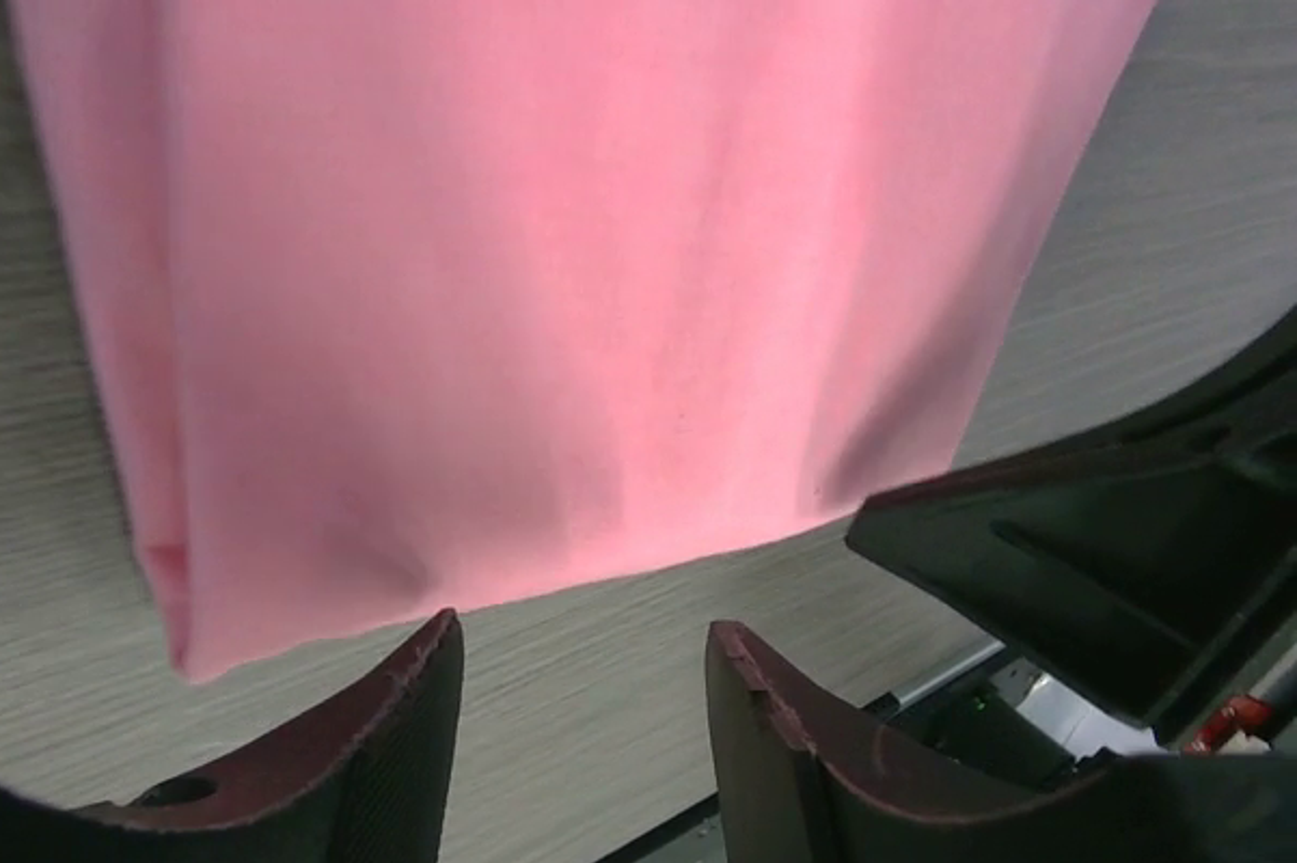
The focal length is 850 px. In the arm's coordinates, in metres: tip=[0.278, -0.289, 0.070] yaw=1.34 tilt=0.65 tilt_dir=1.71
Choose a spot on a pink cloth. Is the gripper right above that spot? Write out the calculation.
Pink cloth: pixel (484, 303)
Spot straight below the gripper: (498, 535)
Gap right in the picture ≈ 0.002 m
Gap up in the picture ≈ 0.048 m
Picture right, in the arm's axes = (cos(yaw), sin(yaw)) = (cos(1.34), sin(1.34)) = (0.229, 0.973)
Picture up, in the arm's axes = (-sin(yaw), cos(yaw)) = (-0.973, 0.229)
Move = gap right × picture right + gap up × picture up = 0.002 × (0.229, 0.973) + 0.048 × (-0.973, 0.229) = (-0.046, 0.013) m
New position = tip + move = (0.278, -0.289) + (-0.046, 0.013) = (0.232, -0.276) m
Distance to move = √((-0.046)² + 0.013²) = 0.048 m
Lined up (within 0.02 m)? 0.048 ≥ 0.02, so no
